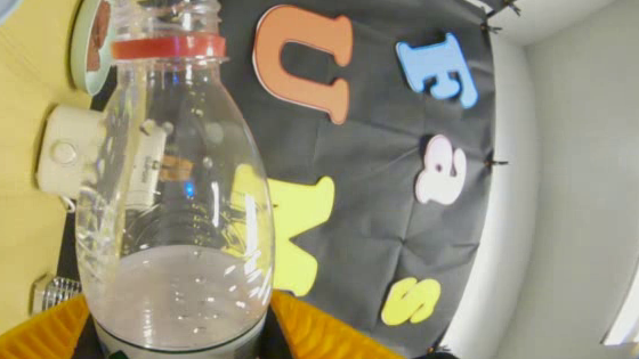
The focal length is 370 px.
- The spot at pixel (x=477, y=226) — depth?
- approximately 4.8 feet
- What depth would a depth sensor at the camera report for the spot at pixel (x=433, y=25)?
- approximately 4.1 feet
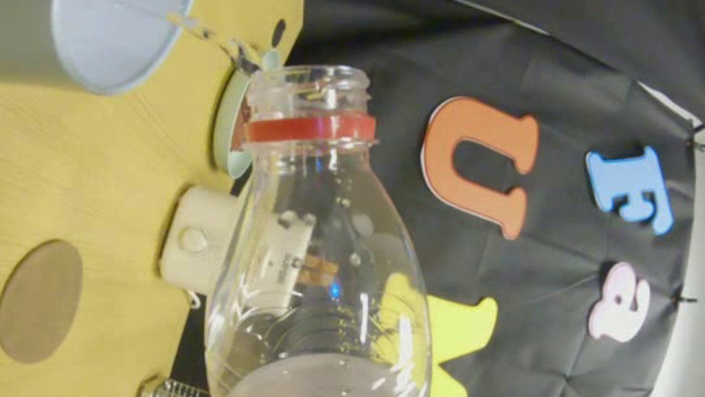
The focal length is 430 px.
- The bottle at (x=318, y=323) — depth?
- approximately 0.3 feet
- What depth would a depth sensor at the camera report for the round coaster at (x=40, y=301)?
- approximately 0.8 feet
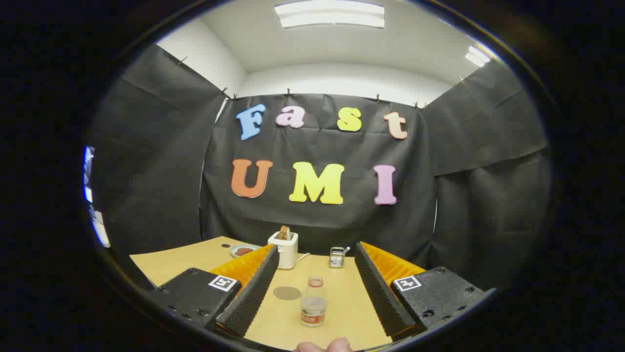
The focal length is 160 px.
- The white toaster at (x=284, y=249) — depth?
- approximately 2.0 feet
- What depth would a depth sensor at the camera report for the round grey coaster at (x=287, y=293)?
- approximately 1.4 feet
